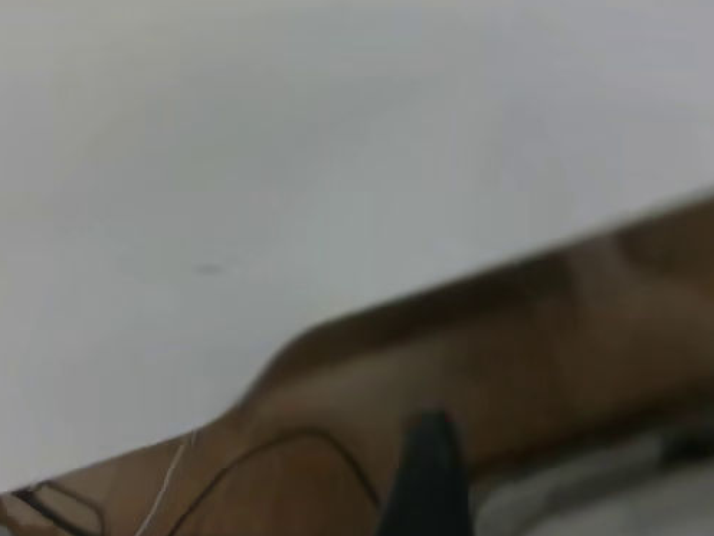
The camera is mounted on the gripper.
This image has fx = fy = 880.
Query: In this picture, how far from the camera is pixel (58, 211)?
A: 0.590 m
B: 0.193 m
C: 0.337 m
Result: C
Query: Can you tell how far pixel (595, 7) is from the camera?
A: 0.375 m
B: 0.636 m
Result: A
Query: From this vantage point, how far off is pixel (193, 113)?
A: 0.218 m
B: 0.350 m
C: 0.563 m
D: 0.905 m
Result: B
